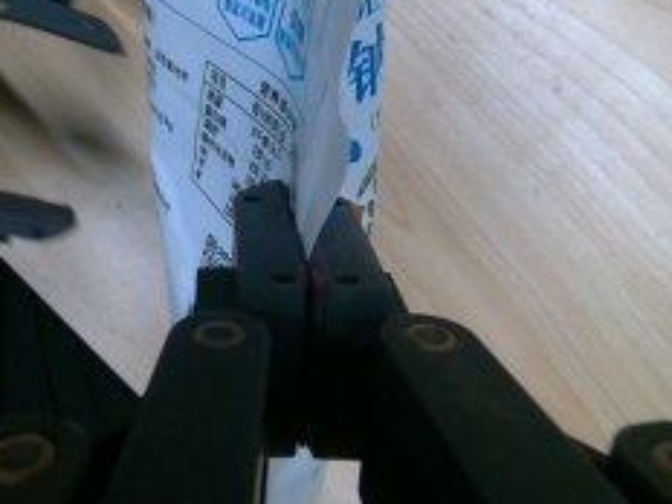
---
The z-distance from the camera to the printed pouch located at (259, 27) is 12.6 cm.
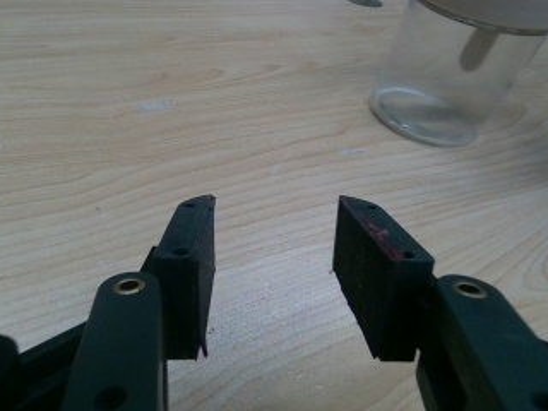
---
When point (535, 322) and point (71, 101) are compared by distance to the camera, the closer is point (535, 322).
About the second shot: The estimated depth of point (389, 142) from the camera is 24.8 cm.
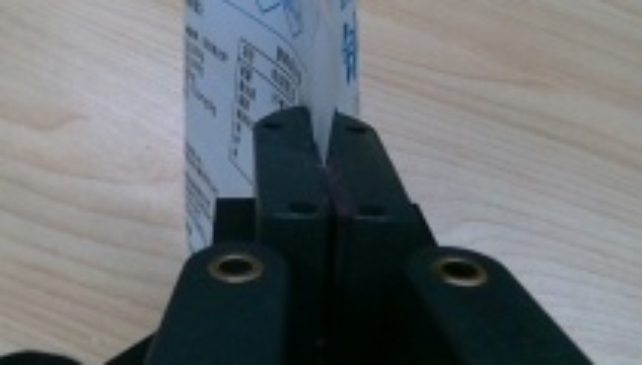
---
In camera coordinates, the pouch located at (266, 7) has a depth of 12.3 cm.
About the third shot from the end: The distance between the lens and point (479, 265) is 27.6 cm.
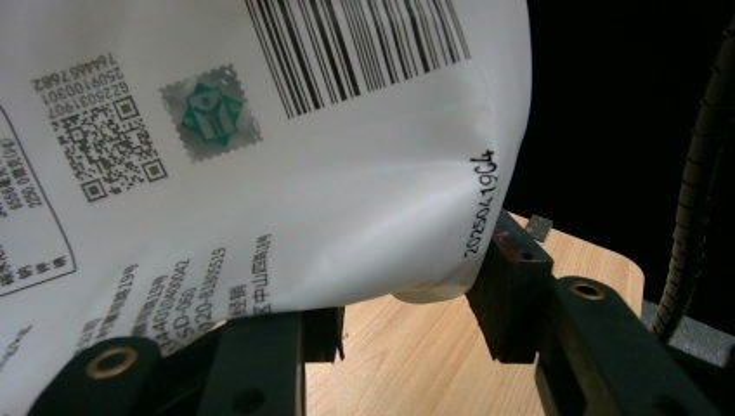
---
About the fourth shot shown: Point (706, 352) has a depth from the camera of 110.5 cm.
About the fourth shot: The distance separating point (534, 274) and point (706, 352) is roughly 147.5 cm.
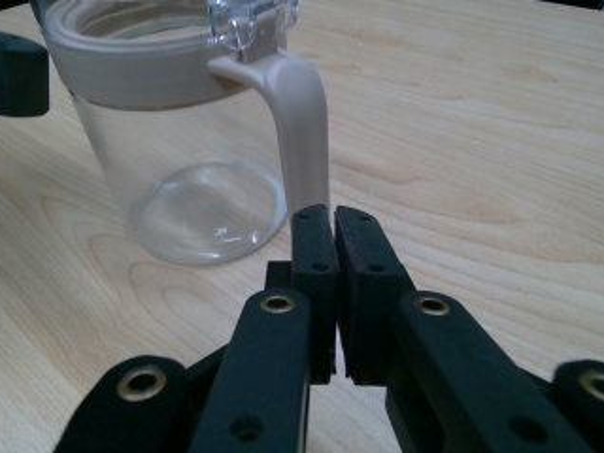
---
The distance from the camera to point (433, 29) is 36.3 cm.
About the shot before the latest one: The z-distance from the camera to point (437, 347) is 24.0 cm.
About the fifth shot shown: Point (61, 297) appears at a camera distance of 16.5 cm.
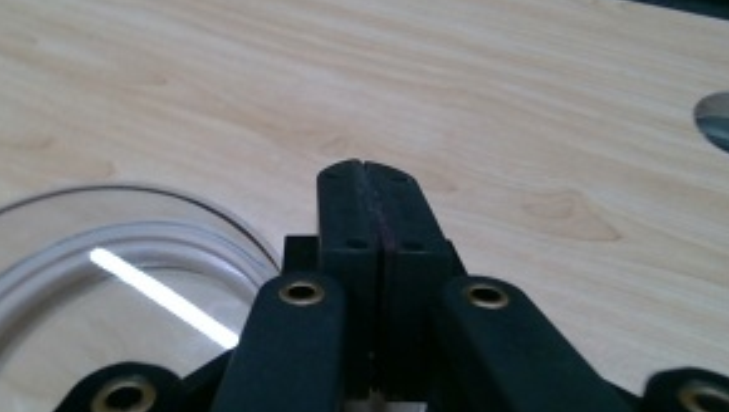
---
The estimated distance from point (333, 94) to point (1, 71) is 19.1 cm.
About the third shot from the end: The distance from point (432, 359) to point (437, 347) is 1.0 cm.
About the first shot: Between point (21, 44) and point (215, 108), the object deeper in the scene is point (21, 44).
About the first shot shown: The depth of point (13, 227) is 17.7 cm.
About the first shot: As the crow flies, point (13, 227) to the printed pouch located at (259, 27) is 10.4 cm.
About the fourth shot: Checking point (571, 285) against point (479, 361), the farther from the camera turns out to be point (479, 361).
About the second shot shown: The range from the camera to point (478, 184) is 23.3 cm.
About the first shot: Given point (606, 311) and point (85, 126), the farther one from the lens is point (606, 311).
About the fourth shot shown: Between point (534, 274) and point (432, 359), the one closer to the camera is point (534, 274).
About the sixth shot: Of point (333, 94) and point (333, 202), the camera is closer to point (333, 202).
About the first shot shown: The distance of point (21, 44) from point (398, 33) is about 15.1 cm.
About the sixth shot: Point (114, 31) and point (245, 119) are 11.8 cm apart.
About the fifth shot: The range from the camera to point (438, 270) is 17.2 cm.
